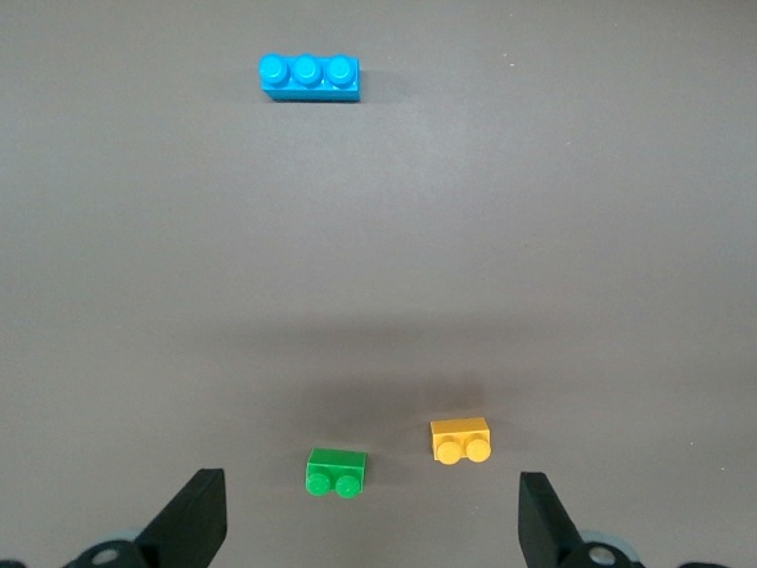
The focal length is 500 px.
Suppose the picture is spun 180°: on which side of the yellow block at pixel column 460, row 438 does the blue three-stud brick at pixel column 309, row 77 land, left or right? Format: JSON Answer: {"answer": "right"}
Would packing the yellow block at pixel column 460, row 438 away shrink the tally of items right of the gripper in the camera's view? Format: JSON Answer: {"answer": "yes"}
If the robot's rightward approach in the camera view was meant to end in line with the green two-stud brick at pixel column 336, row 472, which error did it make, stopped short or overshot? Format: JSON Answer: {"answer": "overshot"}
